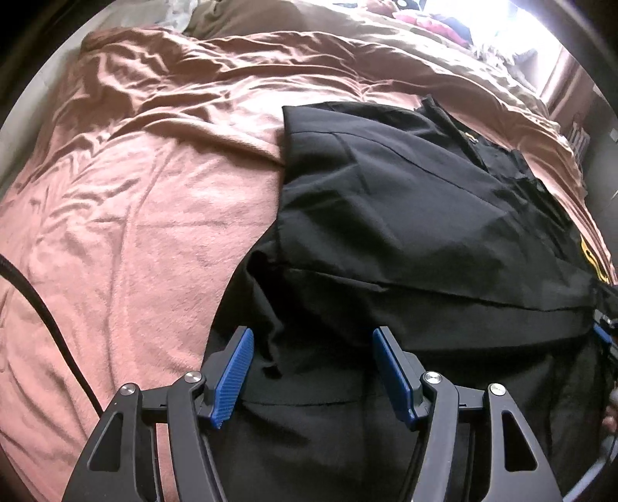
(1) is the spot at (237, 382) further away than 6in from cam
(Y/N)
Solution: N.
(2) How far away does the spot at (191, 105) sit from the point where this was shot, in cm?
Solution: 26.6cm or so.
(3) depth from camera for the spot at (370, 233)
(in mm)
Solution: 135mm from the camera.
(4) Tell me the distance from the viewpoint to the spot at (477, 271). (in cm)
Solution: It's about 13.2cm away.
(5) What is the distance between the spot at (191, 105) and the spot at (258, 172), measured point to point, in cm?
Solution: I get 22.4cm.
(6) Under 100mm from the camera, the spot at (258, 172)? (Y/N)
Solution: N.
